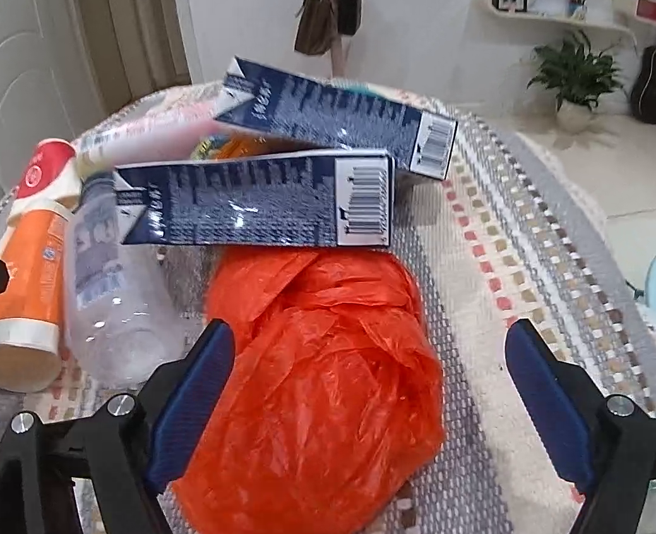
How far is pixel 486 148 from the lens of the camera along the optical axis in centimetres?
26.5

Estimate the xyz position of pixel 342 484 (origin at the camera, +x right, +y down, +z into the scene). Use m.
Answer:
(0.003, 0.067, 0.106)

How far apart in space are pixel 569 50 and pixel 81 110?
2.66 metres

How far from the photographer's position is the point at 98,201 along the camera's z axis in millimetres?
203

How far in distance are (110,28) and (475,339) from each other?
135.29 inches

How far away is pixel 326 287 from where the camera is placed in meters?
0.14

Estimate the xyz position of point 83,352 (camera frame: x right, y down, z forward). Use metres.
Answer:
(-0.115, 0.042, 0.153)

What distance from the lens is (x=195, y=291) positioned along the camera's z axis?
214mm

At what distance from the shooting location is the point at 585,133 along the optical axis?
162.2cm

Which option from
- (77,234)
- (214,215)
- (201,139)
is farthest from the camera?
(201,139)

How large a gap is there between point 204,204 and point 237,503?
0.376ft

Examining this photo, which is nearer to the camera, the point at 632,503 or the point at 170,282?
the point at 632,503

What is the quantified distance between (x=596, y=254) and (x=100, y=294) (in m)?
0.26

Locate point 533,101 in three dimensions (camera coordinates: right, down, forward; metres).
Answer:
(1.088, -0.875, 1.732)

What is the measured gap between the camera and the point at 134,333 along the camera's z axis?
6.02 inches

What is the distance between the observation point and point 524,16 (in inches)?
52.77

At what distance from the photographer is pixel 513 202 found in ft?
0.74

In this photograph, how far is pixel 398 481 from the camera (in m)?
0.12

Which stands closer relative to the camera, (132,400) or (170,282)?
(132,400)

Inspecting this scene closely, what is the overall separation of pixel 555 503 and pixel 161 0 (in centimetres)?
359.0

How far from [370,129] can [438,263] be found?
3.18 inches

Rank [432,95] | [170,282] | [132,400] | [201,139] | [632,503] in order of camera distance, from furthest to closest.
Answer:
1. [432,95]
2. [201,139]
3. [170,282]
4. [132,400]
5. [632,503]
